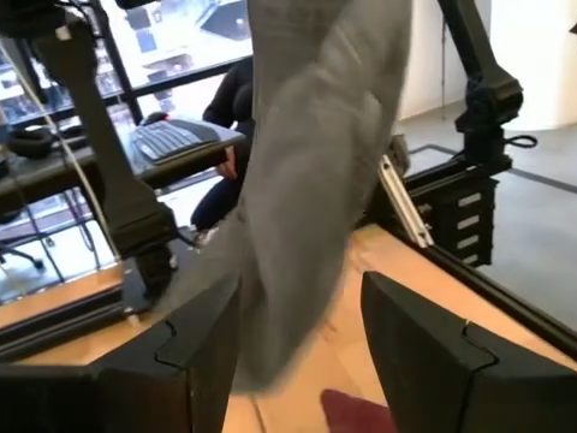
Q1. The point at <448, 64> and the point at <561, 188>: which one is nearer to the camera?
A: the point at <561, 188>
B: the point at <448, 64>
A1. A: the point at <561, 188>

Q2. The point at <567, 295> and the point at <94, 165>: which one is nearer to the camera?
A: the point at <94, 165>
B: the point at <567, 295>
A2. A: the point at <94, 165>

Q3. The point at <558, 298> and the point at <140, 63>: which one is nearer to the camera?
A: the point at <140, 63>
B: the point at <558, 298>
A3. B: the point at <558, 298>

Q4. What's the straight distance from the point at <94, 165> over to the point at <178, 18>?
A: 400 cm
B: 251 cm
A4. B: 251 cm

